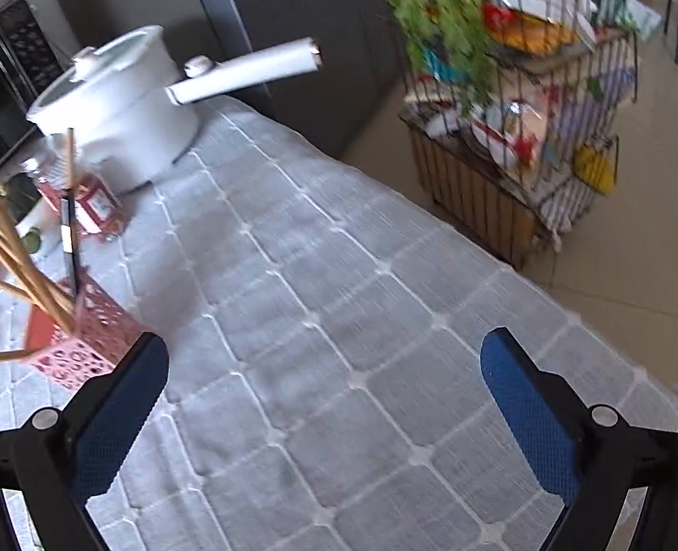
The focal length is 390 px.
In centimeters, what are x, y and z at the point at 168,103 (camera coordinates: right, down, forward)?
(-22.6, -22.3, 44.4)

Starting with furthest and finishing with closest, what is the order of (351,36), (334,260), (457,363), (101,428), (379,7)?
(379,7) → (351,36) → (334,260) → (457,363) → (101,428)

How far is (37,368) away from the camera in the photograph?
0.767 ft

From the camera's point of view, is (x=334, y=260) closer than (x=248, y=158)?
Yes

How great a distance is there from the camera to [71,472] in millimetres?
58

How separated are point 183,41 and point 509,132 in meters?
0.585

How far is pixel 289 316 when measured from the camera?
0.316 meters

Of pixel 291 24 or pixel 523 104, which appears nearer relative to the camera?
pixel 523 104

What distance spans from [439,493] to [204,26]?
710 millimetres

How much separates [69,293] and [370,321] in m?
0.251

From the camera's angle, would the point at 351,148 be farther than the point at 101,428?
Yes

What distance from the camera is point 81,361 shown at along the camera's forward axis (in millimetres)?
246

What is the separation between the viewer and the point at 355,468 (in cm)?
23.0

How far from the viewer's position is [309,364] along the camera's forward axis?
0.937 ft

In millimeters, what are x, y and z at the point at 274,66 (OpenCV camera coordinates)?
(-77, -248, 415)

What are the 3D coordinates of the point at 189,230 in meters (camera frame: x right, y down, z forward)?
(-0.167, -0.048, 0.413)

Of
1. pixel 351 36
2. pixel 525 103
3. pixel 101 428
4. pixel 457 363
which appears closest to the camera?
pixel 101 428

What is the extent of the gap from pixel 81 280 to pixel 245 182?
232 mm

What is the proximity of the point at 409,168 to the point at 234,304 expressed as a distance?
1.983 ft

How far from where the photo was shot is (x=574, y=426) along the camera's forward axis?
68mm

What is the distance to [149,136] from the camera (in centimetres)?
44.0

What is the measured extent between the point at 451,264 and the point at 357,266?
7.8 centimetres

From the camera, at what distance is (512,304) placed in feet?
0.874
